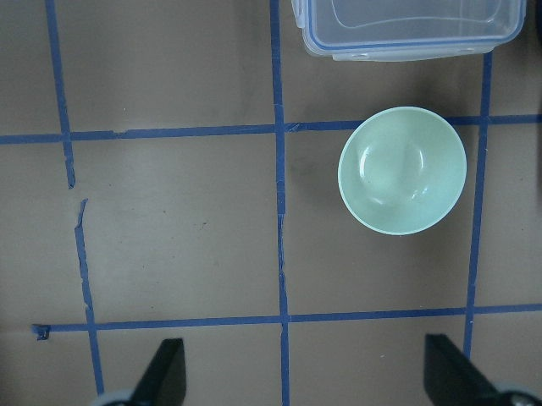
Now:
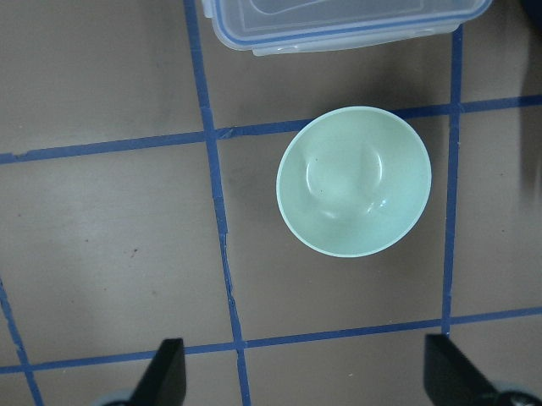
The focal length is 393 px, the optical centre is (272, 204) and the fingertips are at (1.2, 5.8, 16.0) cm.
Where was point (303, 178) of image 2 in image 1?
[356, 168]
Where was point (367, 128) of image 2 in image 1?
[413, 127]
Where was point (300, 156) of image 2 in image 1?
[356, 148]
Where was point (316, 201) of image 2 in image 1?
[365, 189]
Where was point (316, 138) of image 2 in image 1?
[370, 134]
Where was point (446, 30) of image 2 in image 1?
[483, 51]
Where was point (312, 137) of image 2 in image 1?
[367, 133]
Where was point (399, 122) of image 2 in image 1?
[441, 122]
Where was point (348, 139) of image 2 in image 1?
[395, 137]
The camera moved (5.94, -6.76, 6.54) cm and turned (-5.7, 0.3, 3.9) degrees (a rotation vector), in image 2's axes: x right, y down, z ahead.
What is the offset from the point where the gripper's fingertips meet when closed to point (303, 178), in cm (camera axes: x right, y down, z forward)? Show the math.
Match in image 1: (356, 168)
Lens distortion: small
With the camera's turn undone = (356, 168) rotated by (5.7, -0.3, -3.9) degrees = (351, 122)
Parallax in y = 122 - 178 = -56 px
Pixels from centre = 122 - 204 = -82 px
Depth = (focal length × move down - pixels from centre × move ahead) / parallax = (393 × (-6.76) - (-82) × 6.54) / (-56) = (-2656.68 - (-536.28)) / (-56) = -2120.4 / (-56) = 37.9 cm
Right of the camera = (x - centre x) × depth / focal length = (303 - 272) × 37.9 / 393 = 3.0 cm
Down from the camera = (y - centre y) × depth / focal length = (178 - 204) × 37.9 / 393 = -2.5 cm
Offset = (right, down, depth) - fingertips = (3.0, -2.5, 37.9) - (1.2, 5.8, 16.0) = (1.8, -8.3, 21.9) cm
Would closing now pinch that exact spot? no
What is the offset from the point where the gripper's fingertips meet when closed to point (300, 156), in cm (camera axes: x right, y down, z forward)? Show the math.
Match in image 1: (356, 148)
Lens distortion: small
With the camera's turn undone = (356, 148) rotated by (5.7, -0.3, -3.9) degrees = (350, 102)
Parallax in y = 102 - 156 = -54 px
Pixels from centre = 102 - 204 = -102 px
Depth = (focal length × move down - pixels from centre × move ahead) / parallax = (393 × (-6.76) - (-102) × 6.54) / (-54) = (-2656.68 - (-667.08)) / (-54) = -1989.6 / (-54) = 36.8 cm
Right of the camera = (x - centre x) × depth / focal length = (300 - 272) × 36.8 / 393 = 2.6 cm
Down from the camera = (y - centre y) × depth / focal length = (156 - 204) × 36.8 / 393 = -4.5 cm
Offset = (right, down, depth) - fingertips = (2.6, -4.5, 36.8) - (1.2, 5.8, 16.0) = (1.4, -10.3, 20.8) cm
Would closing now pinch that exact spot? no
